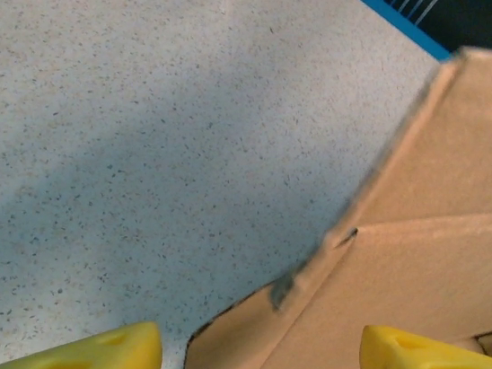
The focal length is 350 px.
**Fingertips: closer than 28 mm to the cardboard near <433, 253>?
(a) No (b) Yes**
(a)

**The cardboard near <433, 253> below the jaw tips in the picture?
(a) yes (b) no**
(b)

